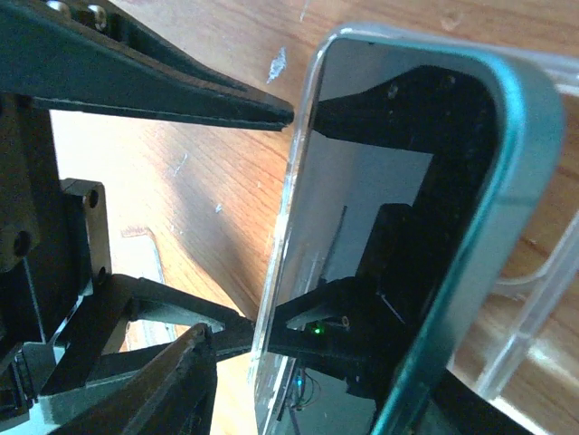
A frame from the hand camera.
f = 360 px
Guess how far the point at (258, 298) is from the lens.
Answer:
15.5 cm
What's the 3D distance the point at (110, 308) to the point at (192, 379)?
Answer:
9.7 cm
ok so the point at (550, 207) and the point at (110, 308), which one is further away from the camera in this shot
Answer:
the point at (110, 308)
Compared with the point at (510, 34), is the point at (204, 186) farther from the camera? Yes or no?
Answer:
yes
